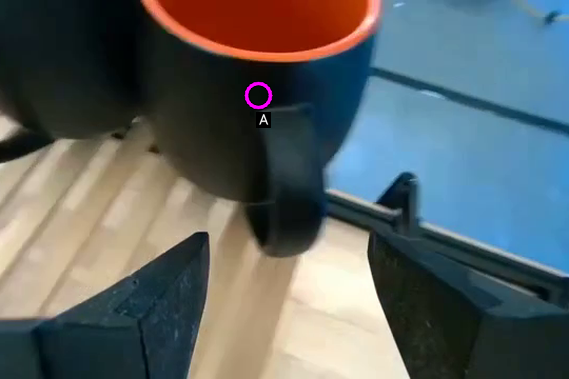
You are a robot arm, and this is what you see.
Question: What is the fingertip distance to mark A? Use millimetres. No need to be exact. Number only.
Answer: 51

